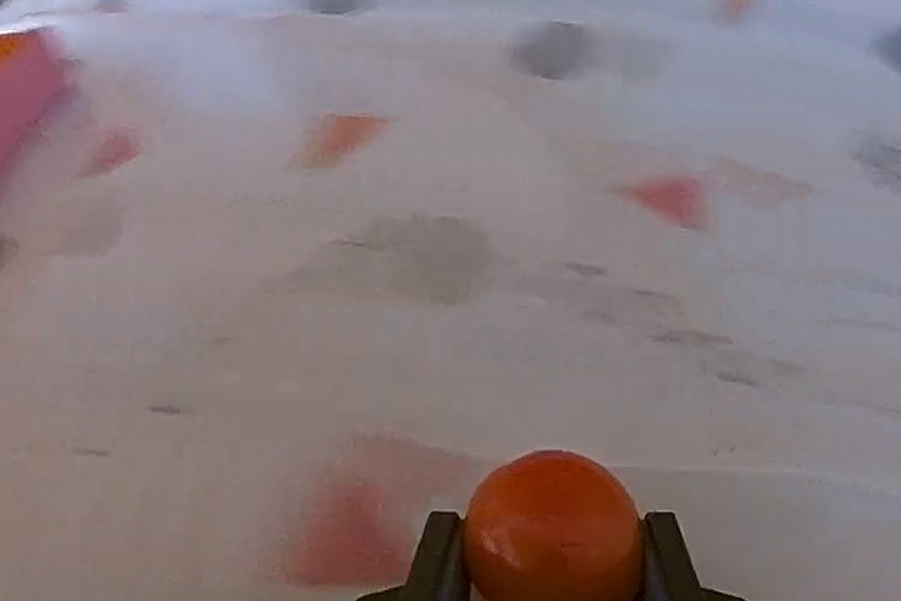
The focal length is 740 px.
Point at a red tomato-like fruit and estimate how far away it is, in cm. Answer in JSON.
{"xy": [555, 546], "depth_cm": 10.5}
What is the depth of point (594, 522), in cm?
10.8
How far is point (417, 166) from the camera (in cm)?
21.0
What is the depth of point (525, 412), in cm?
15.5
